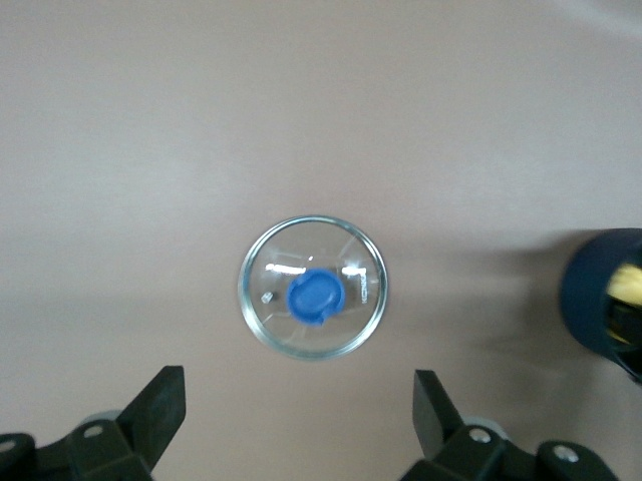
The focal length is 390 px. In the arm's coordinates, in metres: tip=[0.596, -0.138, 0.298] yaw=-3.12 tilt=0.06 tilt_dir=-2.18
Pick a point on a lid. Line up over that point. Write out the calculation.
Lid: at (313, 281)
Spot straight below the gripper: (307, 295)
Gap right in the image ≈ 0.006 m
Gap up in the image ≈ 0.015 m
Image right, in the arm's axes = (cos(yaw), sin(yaw)) = (cos(-3.12), sin(-3.12)) = (-1.000, -0.022)
Image up, in the arm's axes = (-sin(yaw), cos(yaw)) = (0.022, -1.000)
Move = gap right × image right + gap up × image up = 0.006 × (-1.000, -0.022) + 0.015 × (0.022, -1.000) = (-0.006, -0.015) m
Target = tip + move = (0.596, -0.138) + (-0.006, -0.015) = (0.590, -0.153) m
Length of the move = √((-0.006)² + (-0.015)²) = 0.016 m
Already lined up (within 0.02 m)? 0.016 < 0.02, so yes
